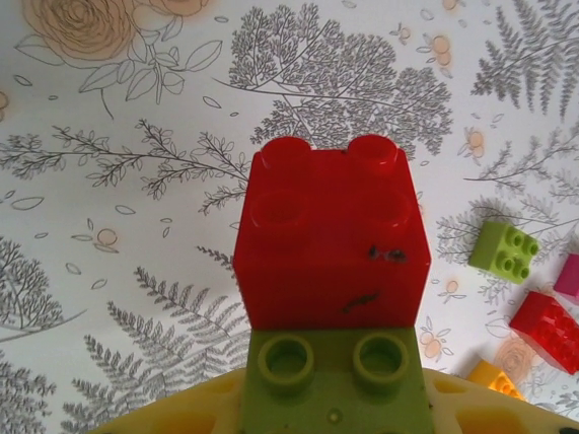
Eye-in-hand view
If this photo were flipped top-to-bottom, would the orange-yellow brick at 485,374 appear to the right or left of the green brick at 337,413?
Right
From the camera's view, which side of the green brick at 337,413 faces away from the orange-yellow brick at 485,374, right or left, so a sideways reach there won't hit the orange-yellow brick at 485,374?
Left
